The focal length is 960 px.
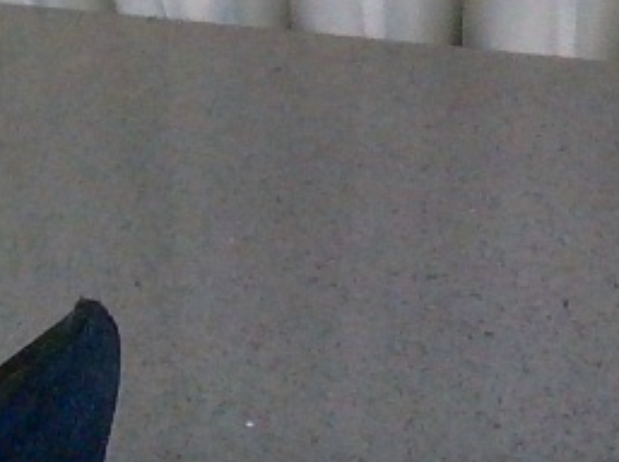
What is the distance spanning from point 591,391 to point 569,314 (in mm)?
51

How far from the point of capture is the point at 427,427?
0.411 m

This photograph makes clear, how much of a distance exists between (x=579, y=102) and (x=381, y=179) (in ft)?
0.547

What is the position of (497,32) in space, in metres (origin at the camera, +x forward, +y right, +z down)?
(0.689, 0.138, -0.146)

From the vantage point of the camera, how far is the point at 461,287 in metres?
0.482

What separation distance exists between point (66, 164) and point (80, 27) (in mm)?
207

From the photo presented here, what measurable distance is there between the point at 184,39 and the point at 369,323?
13.94 inches

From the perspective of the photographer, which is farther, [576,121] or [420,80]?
[420,80]

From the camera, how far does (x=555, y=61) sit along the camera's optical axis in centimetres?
68.9

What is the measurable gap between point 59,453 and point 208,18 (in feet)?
2.303

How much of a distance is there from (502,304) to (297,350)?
103 millimetres

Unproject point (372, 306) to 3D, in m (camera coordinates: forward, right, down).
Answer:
(0.474, 0.031, 0.036)

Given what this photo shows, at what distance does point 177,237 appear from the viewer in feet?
1.737

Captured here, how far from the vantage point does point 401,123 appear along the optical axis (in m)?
0.618

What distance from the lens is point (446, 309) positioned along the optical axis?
1.545ft

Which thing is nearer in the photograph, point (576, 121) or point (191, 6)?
point (576, 121)

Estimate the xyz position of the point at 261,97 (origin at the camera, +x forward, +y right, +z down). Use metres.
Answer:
(0.655, -0.032, -0.091)

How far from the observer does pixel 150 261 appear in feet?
1.682

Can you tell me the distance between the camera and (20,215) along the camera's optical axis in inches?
21.67

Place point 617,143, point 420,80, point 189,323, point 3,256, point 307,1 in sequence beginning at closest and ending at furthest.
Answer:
point 189,323, point 3,256, point 617,143, point 420,80, point 307,1

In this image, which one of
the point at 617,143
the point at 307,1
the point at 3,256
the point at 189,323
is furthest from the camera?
the point at 307,1

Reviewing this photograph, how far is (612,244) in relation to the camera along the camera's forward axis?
50.6cm
